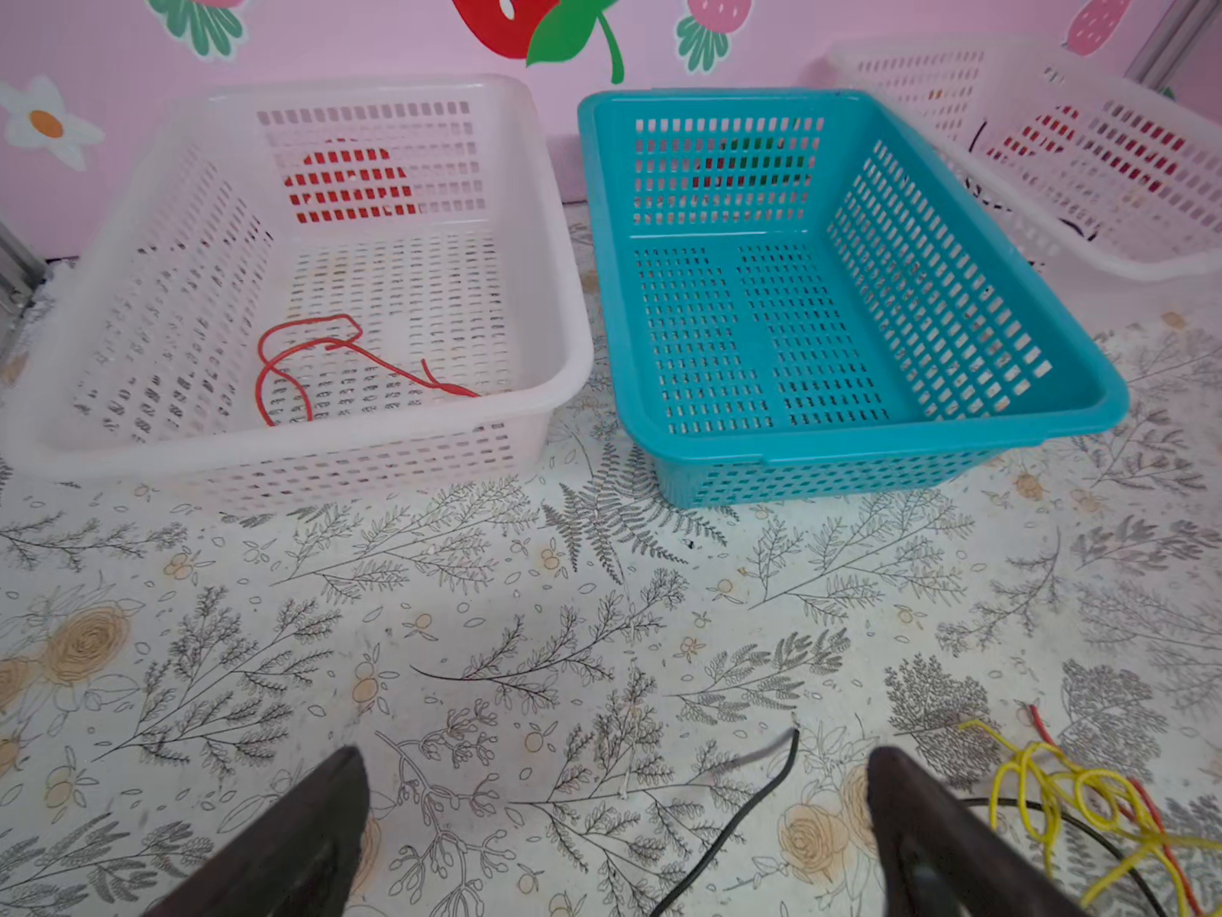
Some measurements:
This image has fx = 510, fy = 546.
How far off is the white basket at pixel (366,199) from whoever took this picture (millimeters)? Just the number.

457

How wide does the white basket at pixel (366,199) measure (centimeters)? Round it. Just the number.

27

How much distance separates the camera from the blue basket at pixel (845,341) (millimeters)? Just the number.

423

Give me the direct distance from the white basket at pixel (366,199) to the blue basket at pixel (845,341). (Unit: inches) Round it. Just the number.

17

